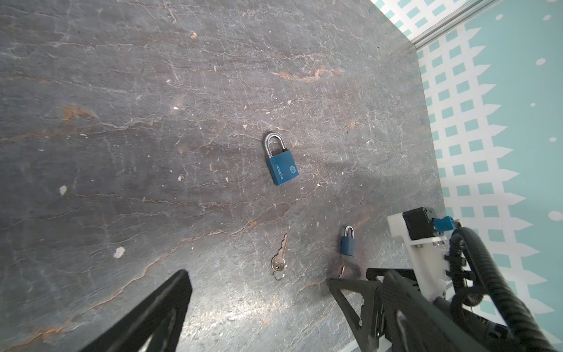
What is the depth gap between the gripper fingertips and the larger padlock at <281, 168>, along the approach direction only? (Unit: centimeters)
16.5 centimeters
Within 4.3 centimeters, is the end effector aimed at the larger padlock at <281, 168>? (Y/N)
Y
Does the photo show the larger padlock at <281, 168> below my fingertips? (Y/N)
N
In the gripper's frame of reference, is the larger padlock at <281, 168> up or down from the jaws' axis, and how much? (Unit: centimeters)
2.4 centimeters down
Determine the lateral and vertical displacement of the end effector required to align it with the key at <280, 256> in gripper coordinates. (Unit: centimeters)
0.4 centimeters left and 11.1 centimeters down
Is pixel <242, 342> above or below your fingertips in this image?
below
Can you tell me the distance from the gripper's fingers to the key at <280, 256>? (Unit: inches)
6.2 inches
